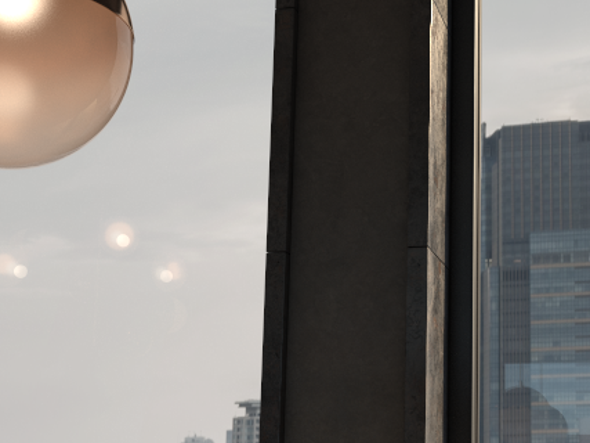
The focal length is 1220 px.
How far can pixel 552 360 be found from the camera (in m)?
2.86

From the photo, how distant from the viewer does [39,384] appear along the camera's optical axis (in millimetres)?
3260

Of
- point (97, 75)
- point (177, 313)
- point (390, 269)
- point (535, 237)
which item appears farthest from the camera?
point (177, 313)

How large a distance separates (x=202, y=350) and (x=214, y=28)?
88cm

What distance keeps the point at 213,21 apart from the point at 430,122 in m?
0.84

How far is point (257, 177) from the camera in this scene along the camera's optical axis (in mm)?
3212

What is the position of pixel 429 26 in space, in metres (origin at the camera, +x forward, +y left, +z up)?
(2.84, -0.31, 0.45)

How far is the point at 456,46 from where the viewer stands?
10.1ft

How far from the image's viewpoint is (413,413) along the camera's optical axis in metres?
2.63

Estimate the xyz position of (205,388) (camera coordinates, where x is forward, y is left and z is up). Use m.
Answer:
(3.11, 0.23, -0.43)

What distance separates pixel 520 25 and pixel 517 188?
1.40 ft

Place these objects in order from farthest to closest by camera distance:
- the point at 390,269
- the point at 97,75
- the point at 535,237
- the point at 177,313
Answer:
the point at 177,313 > the point at 535,237 > the point at 390,269 > the point at 97,75

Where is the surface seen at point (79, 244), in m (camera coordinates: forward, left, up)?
(3.32, 0.58, -0.06)

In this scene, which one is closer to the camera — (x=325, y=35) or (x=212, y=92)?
(x=325, y=35)

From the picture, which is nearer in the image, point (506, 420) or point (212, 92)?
point (506, 420)

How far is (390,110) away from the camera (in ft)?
9.37

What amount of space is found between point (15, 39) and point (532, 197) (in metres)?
2.05

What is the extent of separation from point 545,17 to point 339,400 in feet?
3.66

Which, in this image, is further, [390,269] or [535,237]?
[535,237]

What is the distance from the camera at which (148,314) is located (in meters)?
3.21

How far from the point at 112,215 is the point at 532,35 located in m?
1.20

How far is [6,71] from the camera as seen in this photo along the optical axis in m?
1.10

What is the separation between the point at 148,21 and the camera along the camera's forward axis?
11.2 feet
